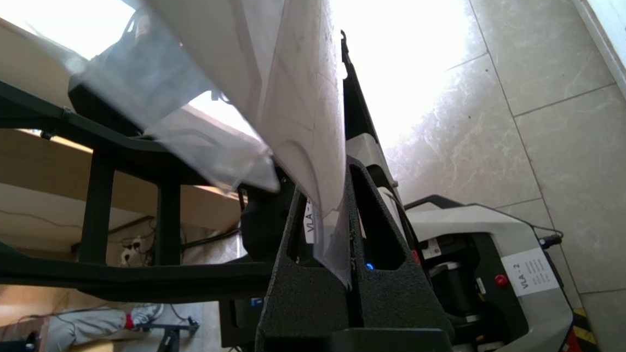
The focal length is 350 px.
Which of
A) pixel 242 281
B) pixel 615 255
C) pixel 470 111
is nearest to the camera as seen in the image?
pixel 242 281

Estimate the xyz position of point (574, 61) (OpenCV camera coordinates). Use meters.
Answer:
(0.844, -0.371, 1.167)

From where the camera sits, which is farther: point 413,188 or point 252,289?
point 413,188

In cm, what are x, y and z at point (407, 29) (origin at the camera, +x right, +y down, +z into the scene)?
(41.8, -65.3, 158.7)

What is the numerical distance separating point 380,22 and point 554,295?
1.333m

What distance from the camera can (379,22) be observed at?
1696 mm

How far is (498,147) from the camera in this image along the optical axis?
1230 mm

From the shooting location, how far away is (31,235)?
6.910ft

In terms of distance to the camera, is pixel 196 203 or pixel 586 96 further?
pixel 196 203

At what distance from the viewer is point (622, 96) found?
1071 millimetres

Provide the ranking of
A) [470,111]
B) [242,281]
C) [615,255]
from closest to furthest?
1. [242,281]
2. [615,255]
3. [470,111]

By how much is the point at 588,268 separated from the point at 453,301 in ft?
1.261

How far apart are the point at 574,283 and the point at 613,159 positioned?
37.7cm

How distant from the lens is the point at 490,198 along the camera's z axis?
120.0 cm

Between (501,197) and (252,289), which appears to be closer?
(252,289)

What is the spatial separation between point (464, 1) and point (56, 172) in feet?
5.341

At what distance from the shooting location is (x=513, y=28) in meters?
1.309

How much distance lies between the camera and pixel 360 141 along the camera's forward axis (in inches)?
19.73

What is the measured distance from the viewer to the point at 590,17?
43.89 inches

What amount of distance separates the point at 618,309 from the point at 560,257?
172mm

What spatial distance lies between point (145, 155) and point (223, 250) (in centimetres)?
168.1

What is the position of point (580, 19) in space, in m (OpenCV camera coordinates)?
(0.881, -0.516, 1.187)

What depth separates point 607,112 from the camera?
1082mm
